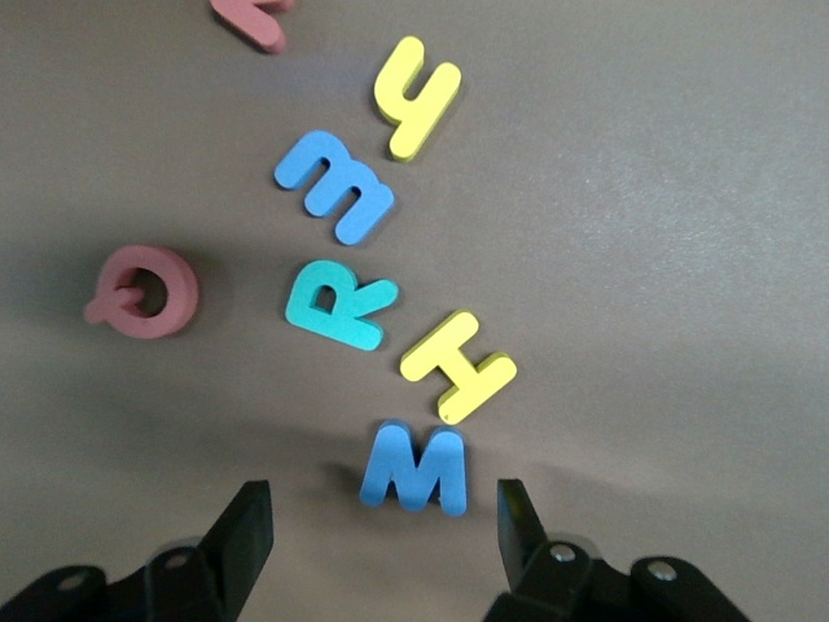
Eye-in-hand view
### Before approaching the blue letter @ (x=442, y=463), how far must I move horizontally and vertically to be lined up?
Right: 2.0 centimeters, up: 0.5 centimeters.

